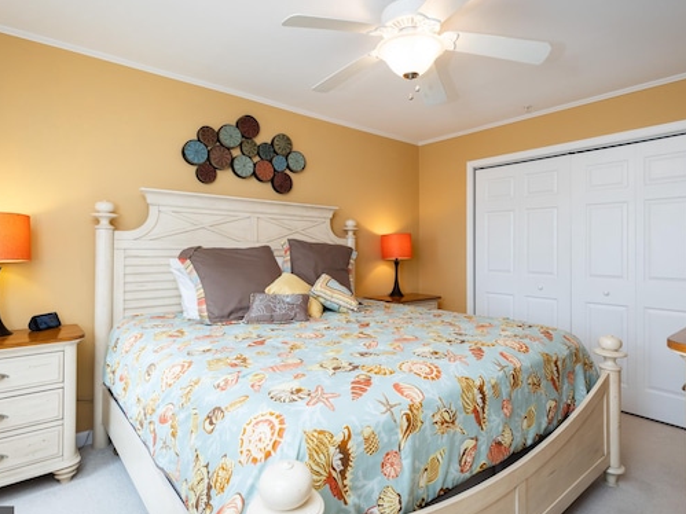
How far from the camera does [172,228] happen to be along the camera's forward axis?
9.15ft

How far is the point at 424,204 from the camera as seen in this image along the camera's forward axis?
441 cm

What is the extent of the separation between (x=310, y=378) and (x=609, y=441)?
1683 millimetres

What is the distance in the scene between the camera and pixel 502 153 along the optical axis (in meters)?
3.70

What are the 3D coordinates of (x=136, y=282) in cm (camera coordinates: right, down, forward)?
(-130, 16, 264)

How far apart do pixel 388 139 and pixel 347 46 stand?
189 cm

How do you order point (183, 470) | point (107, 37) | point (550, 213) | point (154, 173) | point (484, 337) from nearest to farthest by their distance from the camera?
point (183, 470) < point (484, 337) < point (107, 37) < point (154, 173) < point (550, 213)

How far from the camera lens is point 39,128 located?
2410mm

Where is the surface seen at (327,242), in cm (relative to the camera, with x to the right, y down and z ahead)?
(-13, -13, 358)

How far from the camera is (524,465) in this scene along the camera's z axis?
1.41m

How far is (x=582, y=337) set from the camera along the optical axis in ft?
10.7

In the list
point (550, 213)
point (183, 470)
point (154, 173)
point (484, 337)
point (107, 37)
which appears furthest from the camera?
point (550, 213)

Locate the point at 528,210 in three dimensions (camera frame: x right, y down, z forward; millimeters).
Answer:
(1664, -416, 3574)

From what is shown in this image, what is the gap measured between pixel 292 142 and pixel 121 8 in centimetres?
156

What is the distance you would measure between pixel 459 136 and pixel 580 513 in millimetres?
3248

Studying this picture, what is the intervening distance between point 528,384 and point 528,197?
7.99ft

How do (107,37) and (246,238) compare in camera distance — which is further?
(246,238)

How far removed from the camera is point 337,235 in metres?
3.73

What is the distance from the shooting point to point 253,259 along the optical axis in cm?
263

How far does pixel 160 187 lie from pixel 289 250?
38.5 inches

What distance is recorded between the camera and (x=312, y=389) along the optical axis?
1187 mm

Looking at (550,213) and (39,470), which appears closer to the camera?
(39,470)
